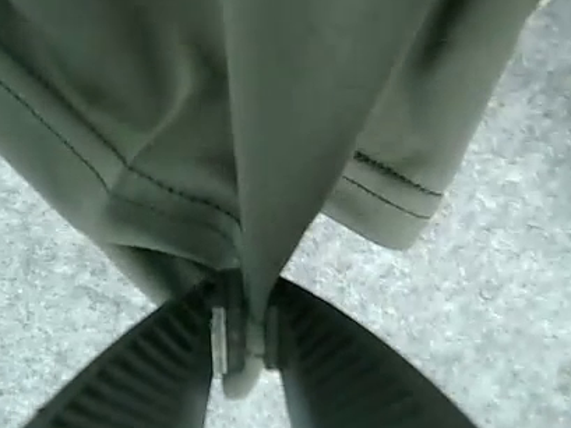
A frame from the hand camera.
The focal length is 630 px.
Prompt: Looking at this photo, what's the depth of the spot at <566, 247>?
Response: The camera is 7.6 in from the spot at <566, 247>.

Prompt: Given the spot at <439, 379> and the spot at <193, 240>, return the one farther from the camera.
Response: My answer is the spot at <439, 379>.

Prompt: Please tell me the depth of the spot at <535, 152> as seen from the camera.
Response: The depth is 7.1 in.

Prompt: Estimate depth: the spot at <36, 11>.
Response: The depth is 5.7 in.

